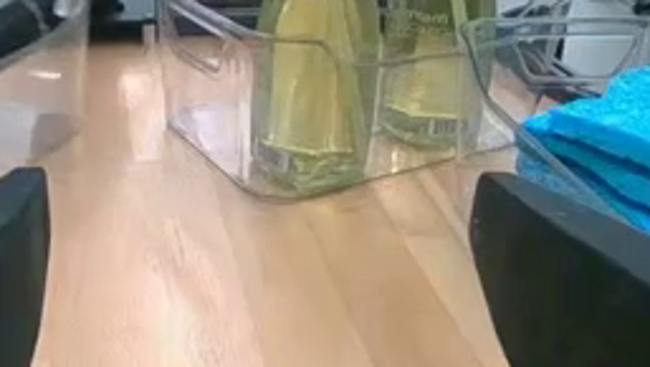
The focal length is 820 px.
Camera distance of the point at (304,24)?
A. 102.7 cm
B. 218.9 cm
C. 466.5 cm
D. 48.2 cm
D
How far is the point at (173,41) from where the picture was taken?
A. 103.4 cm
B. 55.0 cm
B
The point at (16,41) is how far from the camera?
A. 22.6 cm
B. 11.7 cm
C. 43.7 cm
C
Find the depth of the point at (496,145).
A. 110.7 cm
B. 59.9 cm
B
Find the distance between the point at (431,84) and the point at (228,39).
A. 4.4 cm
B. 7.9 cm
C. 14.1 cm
C
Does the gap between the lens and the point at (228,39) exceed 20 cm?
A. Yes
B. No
A
